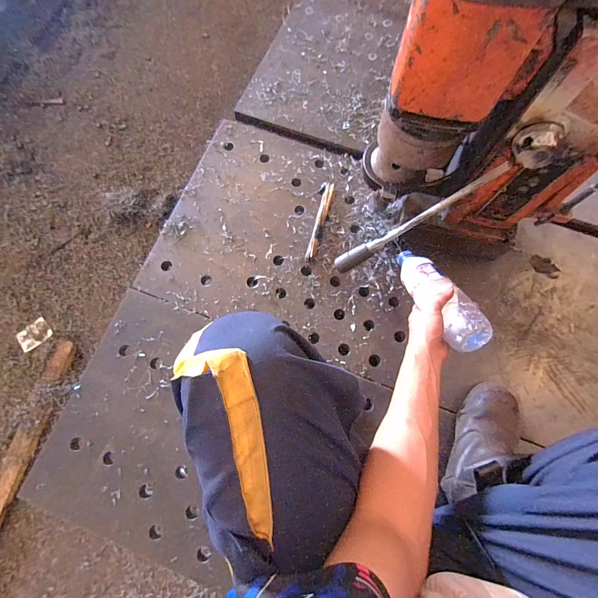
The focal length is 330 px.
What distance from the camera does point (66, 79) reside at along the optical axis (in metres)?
1.692

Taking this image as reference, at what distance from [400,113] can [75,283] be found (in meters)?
1.541

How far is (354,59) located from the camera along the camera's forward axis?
905 millimetres

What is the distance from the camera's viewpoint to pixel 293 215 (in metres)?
0.794

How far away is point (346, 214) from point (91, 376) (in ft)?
2.171

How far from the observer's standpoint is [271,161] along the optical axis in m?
0.829

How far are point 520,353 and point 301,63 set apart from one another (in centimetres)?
90.1

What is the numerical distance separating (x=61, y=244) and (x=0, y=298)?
33.1 cm

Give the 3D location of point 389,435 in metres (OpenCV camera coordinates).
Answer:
(0.112, 0.168, 0.411)

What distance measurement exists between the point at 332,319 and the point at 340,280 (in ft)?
0.302

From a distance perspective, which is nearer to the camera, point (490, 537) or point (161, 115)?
point (490, 537)

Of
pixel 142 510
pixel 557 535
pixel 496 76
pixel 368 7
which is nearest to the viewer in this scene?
pixel 557 535

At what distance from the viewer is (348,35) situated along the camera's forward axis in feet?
3.022

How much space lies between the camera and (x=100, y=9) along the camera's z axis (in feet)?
5.830

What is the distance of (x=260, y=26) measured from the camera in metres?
1.794

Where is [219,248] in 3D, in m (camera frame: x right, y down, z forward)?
(-0.184, -0.117, 0.772)

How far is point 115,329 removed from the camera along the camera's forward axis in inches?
28.06

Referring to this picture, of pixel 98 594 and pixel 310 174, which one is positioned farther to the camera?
pixel 98 594

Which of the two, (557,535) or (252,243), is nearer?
(557,535)

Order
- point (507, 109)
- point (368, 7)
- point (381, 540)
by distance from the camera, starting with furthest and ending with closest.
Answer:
point (368, 7) → point (507, 109) → point (381, 540)

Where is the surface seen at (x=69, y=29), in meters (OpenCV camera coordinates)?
(-1.203, -1.414, 1.753)

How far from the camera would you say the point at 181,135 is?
170.0cm

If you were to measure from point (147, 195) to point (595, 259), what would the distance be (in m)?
1.631
